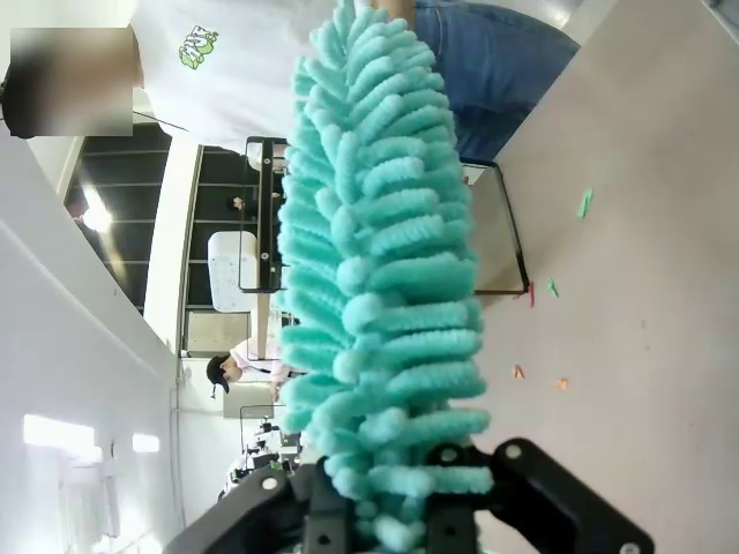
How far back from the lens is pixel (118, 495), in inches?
About 114.8in.

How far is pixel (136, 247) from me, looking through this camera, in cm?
About 443.6cm from the camera.

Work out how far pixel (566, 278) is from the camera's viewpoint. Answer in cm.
Pixel (566, 278) sits about 44.8cm away.

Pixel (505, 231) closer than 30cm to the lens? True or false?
False

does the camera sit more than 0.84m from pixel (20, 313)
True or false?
True

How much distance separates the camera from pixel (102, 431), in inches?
Somewhere near 113.3in.

